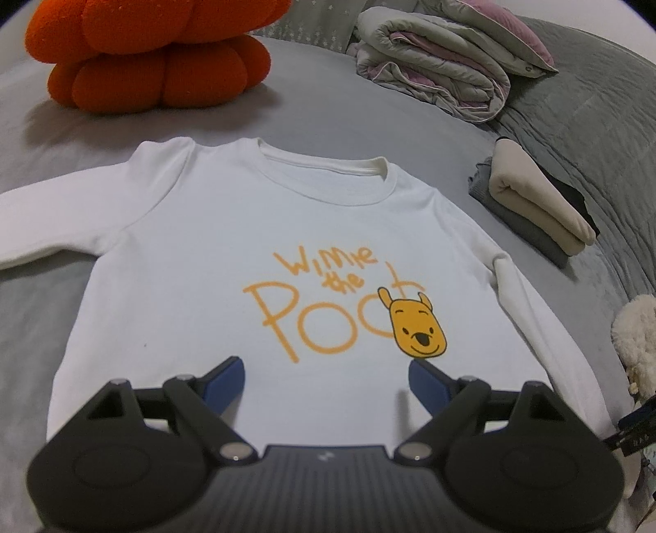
| the grey bed cover at <336, 102> depth (inches) | 19 |
| range to point <395, 245> (inches) | 10 |
| point <358, 183> depth (from camera) (inches) | 12 |
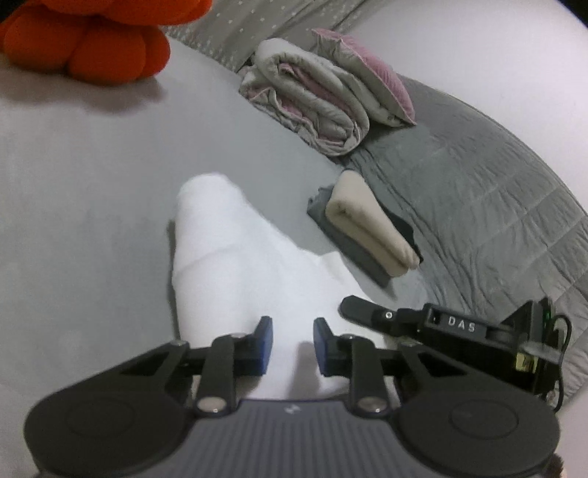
| the folded white garment at <235, 257> depth (inches) | 7 |
| range to point <193, 359> (inches) | 4 |
| the grey bed sheet at <92, 177> depth (from camera) (inches) | 7 |
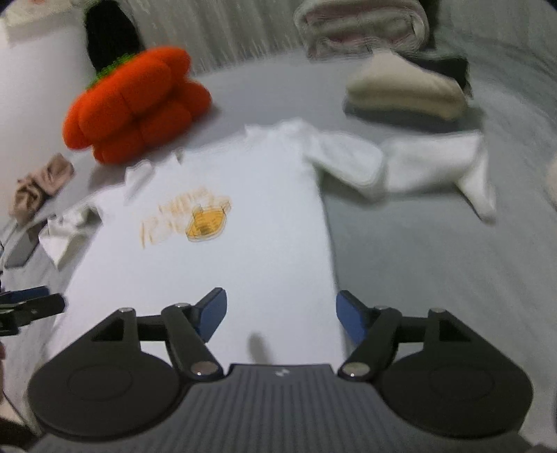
| the bed at <435, 261> depth (inches) | 7 |
| range to point <89, 302> (inches) | 9 |
| point <71, 310> depth (from camera) (inches) | 9 |
